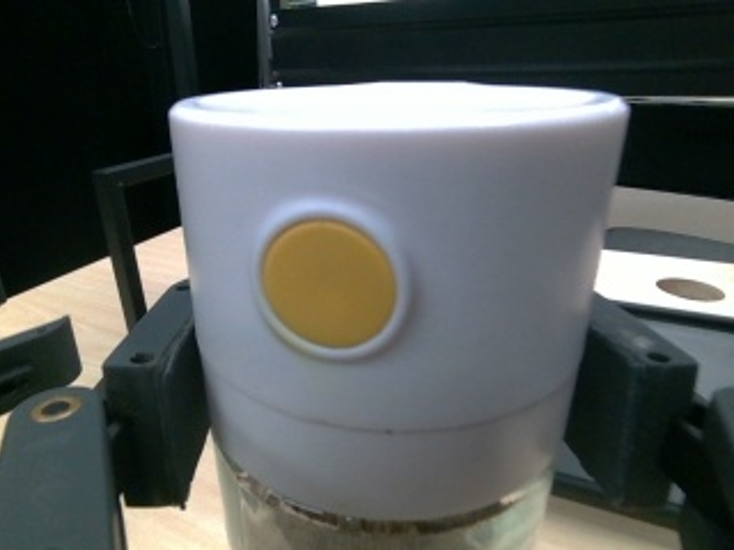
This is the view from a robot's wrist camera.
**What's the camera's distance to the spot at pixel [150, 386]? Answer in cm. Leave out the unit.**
6.8

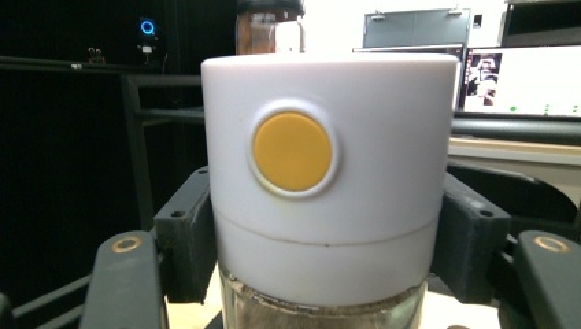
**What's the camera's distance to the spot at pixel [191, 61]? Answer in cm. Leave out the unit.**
149.2

